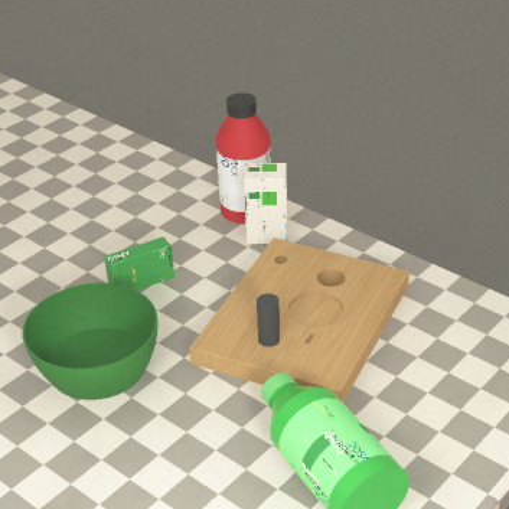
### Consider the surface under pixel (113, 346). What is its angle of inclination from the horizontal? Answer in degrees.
0

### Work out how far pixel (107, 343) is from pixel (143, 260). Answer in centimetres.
9.8

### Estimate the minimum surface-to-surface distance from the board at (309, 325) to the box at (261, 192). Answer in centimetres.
1.5

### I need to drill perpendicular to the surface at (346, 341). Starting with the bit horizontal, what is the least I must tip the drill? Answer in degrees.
90

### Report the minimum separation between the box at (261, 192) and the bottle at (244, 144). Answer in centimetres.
0.5

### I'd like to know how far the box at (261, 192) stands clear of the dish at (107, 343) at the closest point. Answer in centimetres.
16.5

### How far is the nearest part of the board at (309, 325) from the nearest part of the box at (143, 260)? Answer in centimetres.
7.4

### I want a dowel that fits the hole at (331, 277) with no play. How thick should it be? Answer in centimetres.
2.7

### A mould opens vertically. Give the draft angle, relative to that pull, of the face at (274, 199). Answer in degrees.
0

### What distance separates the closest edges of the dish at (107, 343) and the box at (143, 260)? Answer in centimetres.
3.9

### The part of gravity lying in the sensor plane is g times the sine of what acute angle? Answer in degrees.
54

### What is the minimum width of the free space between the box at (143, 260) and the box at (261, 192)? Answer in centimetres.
8.8

